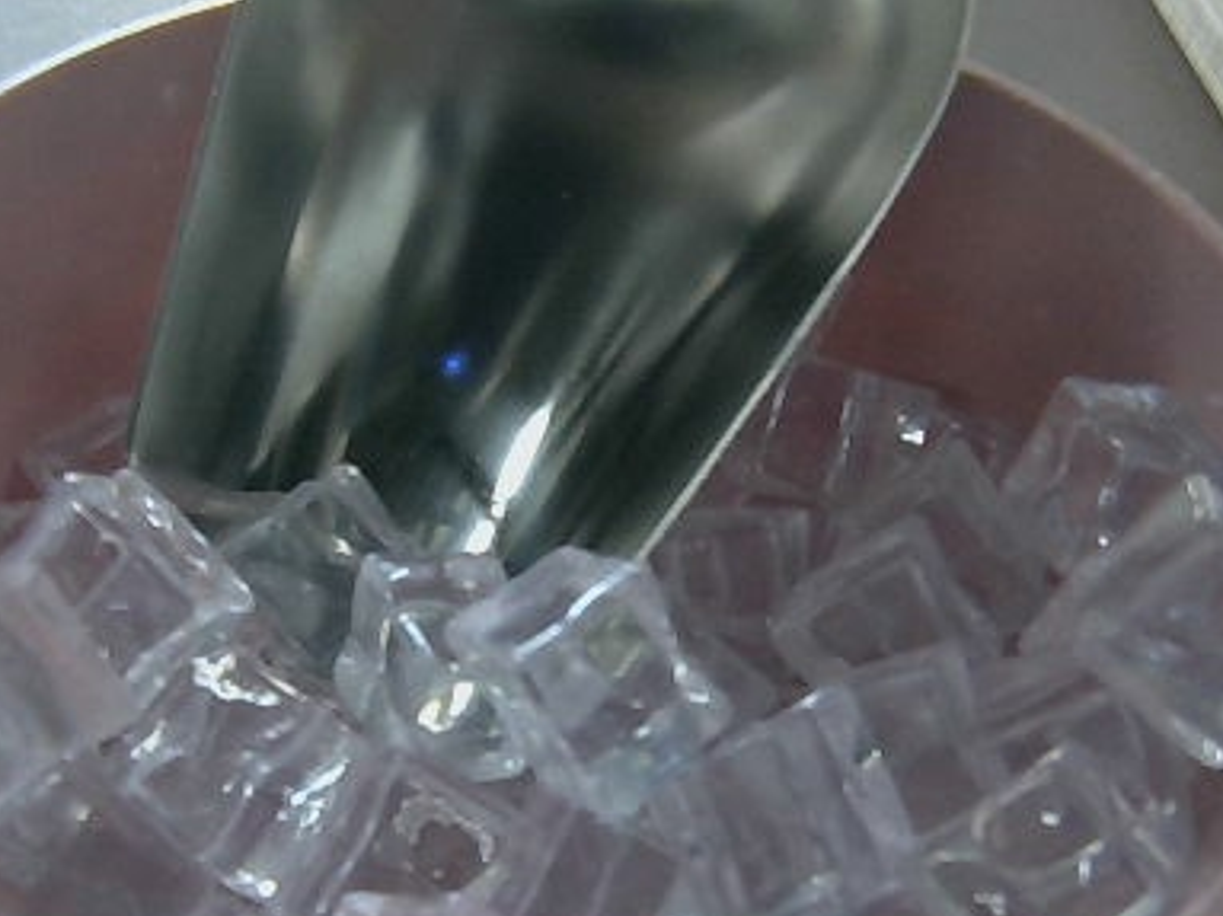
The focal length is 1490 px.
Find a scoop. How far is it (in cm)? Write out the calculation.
Pixel: (554, 154)
Opposite edges: (211, 121), (858, 255)
Size in pixels = √((858 − 211)² + (255 − 121)²) = 661 px
True size ≈ 9.4 cm
Distance = focal length × true size ÷ size in pixels = 1490 × 9.4 ÷ 661 = 21.2 cm
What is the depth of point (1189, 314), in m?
0.216
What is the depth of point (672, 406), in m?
0.208
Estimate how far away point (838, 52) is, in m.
0.201
